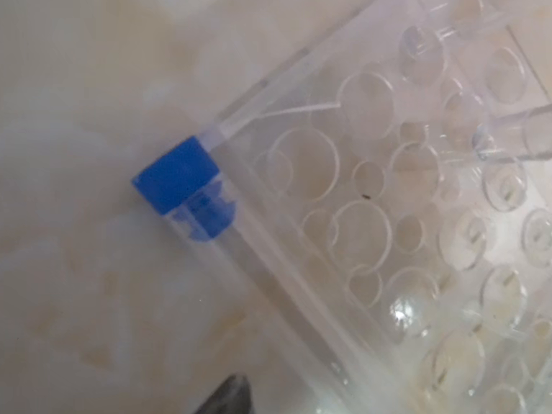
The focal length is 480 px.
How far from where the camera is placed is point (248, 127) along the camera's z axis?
13.2cm

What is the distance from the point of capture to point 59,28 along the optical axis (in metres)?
0.122

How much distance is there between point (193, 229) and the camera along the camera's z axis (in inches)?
4.88

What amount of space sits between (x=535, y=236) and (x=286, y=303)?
8.8 centimetres

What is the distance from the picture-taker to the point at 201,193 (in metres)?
0.121

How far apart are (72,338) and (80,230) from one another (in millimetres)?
21

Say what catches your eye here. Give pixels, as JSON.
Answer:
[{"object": "clear rack", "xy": [424, 175]}]

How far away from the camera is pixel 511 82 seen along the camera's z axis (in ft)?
0.498

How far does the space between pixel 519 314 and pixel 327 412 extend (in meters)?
0.069

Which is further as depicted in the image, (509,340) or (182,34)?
(509,340)

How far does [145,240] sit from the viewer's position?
0.418ft

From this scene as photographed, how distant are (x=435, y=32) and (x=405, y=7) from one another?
0.013m

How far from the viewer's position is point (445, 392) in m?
0.148

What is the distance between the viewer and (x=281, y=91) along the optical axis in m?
0.133

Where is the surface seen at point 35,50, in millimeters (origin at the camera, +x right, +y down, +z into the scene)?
(-49, -33, 121)

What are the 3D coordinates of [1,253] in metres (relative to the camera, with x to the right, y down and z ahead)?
(-0.052, 0.007, 0.121)

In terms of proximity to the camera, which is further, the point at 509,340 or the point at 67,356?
the point at 509,340
